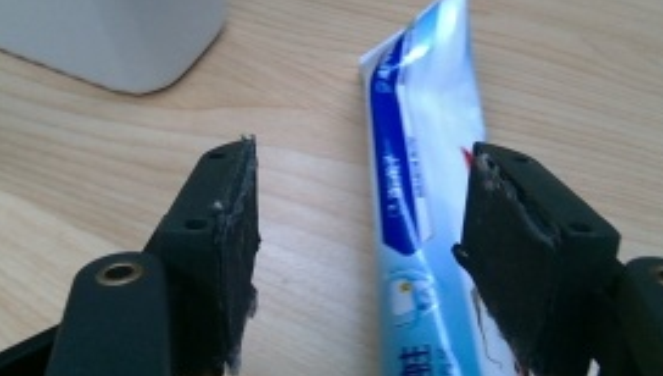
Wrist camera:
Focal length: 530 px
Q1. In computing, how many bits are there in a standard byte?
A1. Eight bits

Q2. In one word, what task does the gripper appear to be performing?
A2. Grasping

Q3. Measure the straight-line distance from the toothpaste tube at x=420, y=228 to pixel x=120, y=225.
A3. 10.8 centimetres

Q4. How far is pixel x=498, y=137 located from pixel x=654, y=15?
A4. 12.0 centimetres

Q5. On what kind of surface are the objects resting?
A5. A tabletop or similar flat surface

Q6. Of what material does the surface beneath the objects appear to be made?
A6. Light-coloured wood or wood laminate

